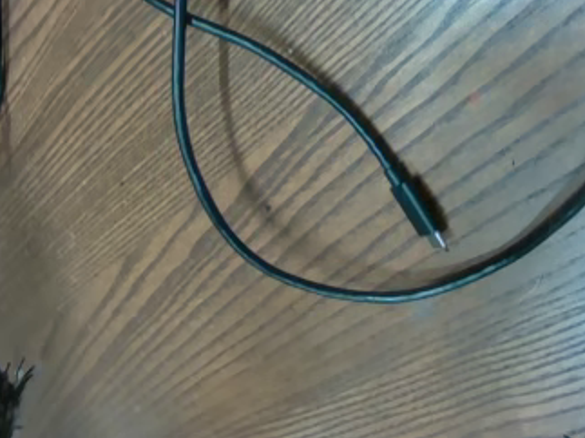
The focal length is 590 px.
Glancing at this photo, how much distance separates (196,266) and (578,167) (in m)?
0.192

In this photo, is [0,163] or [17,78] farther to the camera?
[0,163]

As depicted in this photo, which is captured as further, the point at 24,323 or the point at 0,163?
the point at 24,323

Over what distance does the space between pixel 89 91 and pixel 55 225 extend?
0.103m

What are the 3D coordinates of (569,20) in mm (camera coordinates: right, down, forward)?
(85, -60, 172)

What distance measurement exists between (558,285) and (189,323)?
198 millimetres

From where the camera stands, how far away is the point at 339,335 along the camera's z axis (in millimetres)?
278

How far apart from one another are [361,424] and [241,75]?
0.179 metres

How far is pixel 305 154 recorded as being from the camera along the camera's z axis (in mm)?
243

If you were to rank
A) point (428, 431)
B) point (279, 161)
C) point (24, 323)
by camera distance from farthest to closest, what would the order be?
1. point (24, 323)
2. point (428, 431)
3. point (279, 161)

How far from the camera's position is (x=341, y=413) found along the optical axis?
300 mm

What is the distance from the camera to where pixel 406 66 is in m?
0.205

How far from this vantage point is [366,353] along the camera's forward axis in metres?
0.274

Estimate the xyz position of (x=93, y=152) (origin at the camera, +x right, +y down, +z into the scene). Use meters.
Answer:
(-0.105, -0.035, 0.312)

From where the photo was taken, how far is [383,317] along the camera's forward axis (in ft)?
0.853

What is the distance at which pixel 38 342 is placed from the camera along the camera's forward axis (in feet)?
1.414

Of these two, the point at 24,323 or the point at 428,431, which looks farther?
the point at 24,323

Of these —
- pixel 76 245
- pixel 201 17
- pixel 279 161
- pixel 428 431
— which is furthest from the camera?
pixel 76 245

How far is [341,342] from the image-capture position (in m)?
0.279

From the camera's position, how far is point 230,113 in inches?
10.00

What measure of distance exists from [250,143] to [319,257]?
0.059 m

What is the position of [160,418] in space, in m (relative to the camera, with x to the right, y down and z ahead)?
(-0.085, 0.128, 0.390)

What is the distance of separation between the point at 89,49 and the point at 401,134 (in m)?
0.160
